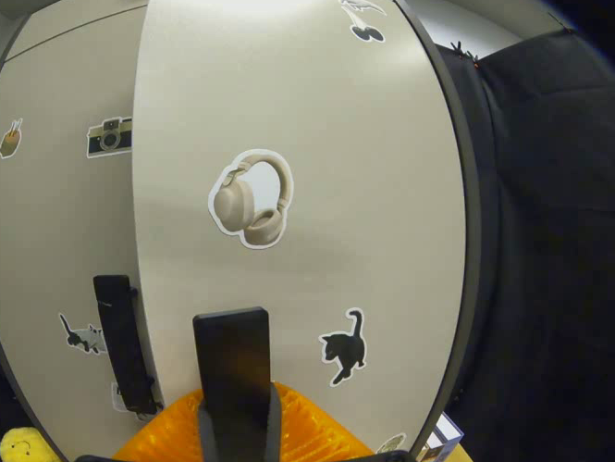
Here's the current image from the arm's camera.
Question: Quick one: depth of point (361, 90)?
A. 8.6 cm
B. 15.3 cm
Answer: B

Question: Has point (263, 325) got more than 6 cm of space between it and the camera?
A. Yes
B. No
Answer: A

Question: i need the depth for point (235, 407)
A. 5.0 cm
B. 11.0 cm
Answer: B

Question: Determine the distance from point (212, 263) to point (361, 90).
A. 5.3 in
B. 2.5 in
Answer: A

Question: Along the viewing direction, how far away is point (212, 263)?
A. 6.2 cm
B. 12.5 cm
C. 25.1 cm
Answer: B

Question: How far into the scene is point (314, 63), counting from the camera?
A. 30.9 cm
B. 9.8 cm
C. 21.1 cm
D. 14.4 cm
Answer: D

